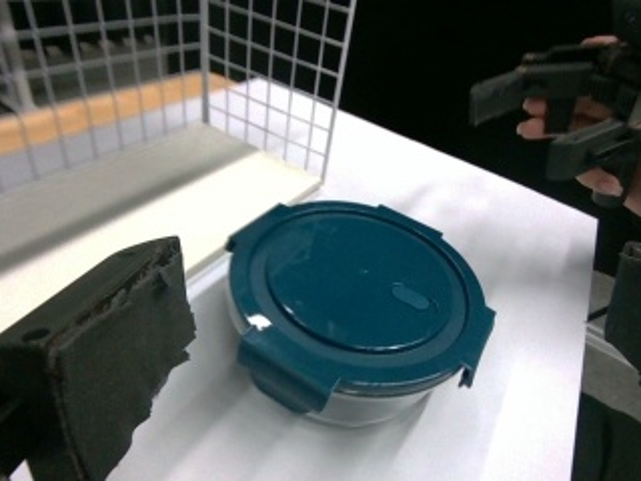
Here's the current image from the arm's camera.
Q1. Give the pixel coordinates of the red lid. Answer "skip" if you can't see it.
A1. skip

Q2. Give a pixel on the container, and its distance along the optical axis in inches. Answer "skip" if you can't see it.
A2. (357,291), 9.2 in

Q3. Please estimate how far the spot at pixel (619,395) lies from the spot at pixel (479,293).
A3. The spot at pixel (619,395) and the spot at pixel (479,293) sit about 38.5 in from each other.

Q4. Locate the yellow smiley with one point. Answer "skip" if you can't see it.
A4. skip

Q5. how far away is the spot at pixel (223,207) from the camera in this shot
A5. From the viewpoint of this photo, the spot at pixel (223,207) is 14.4 in away.

